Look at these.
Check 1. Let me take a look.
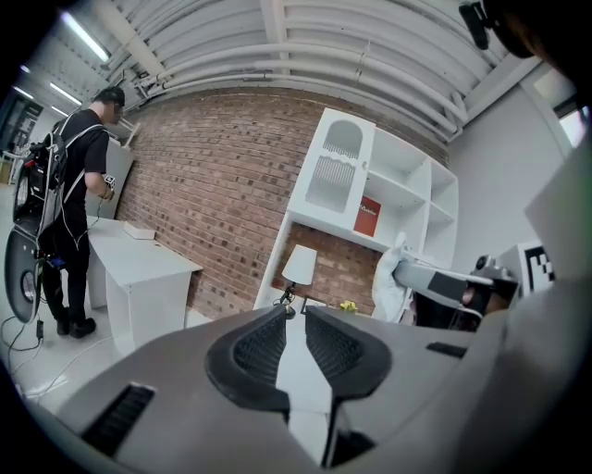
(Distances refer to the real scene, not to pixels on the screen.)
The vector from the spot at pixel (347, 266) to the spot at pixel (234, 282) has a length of 78.9 cm.
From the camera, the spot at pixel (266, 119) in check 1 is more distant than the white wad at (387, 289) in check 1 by 85.7 cm.
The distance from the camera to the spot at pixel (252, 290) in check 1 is 90.8 cm.
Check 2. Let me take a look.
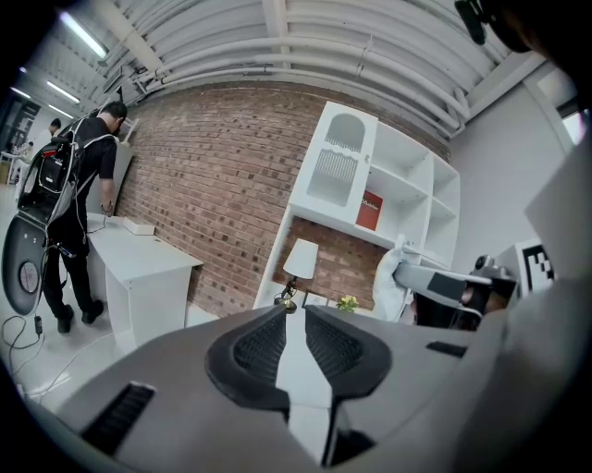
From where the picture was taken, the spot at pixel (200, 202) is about 94.0 cm away.
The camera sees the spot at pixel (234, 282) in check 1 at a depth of 91.4 cm.
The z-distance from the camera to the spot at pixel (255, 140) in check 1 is 97.1 cm.
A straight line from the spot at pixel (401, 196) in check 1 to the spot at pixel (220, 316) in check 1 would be 146.5 cm long.
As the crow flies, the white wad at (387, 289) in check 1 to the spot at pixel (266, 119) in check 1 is 141.4 cm.
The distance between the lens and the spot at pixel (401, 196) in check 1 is 68.9 cm.
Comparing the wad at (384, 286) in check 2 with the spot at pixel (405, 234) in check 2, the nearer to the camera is the wad at (384, 286) in check 2.
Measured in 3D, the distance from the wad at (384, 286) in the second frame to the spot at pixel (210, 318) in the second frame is 124.3 cm.
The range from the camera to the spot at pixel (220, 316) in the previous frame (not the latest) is 90.5 cm.
